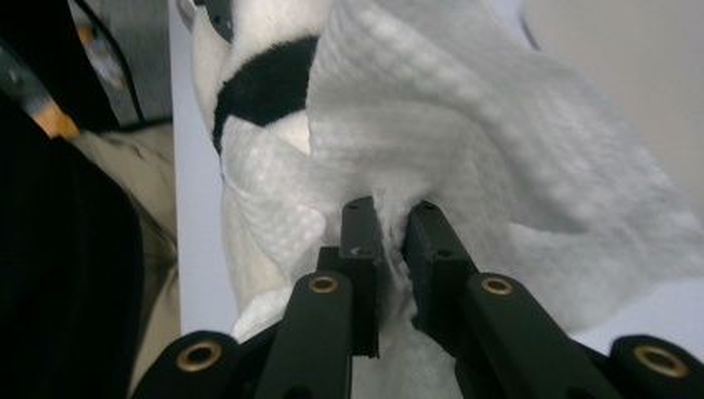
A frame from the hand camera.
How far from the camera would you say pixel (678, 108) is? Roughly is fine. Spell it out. Twenty-five centimetres
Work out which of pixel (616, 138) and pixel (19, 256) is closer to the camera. Pixel (616, 138)
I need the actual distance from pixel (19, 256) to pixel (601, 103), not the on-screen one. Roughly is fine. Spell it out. Thirty-seven centimetres
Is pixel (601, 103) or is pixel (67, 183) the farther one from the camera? Pixel (67, 183)
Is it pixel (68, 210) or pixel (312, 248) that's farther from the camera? Pixel (68, 210)
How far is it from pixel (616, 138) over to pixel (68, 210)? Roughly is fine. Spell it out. Forty centimetres
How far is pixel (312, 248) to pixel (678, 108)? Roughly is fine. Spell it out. Twenty-nine centimetres
